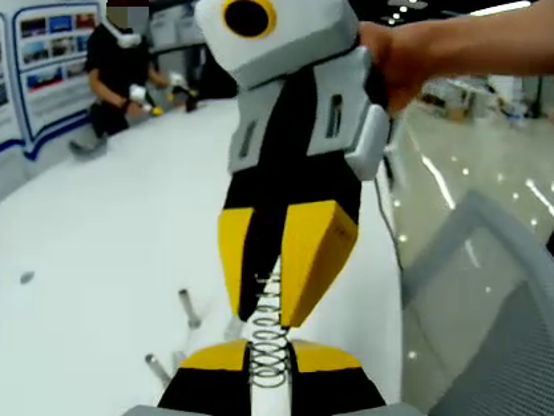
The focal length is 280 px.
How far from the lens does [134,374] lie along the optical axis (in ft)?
0.790

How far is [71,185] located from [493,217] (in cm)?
98.0

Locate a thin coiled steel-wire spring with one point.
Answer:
[267, 328]

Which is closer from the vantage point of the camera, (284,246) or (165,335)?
(284,246)

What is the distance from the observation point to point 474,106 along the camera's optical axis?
419.4cm

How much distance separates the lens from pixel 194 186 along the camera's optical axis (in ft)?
2.065

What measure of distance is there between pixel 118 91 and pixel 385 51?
1.453 m

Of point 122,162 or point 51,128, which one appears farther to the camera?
point 51,128

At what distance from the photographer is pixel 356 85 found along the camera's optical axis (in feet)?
0.377

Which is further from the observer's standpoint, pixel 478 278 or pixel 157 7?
pixel 157 7

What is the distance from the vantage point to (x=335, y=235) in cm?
10.1

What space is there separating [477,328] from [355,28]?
318 millimetres

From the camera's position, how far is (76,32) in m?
1.625

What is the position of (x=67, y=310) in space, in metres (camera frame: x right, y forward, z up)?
(-0.301, 0.305, -0.149)

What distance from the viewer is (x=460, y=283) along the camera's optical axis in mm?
281

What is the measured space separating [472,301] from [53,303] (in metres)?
0.569

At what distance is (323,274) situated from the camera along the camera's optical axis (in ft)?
0.331

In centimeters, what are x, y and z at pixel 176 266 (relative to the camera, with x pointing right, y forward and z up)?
(-15.1, 39.8, -8.8)
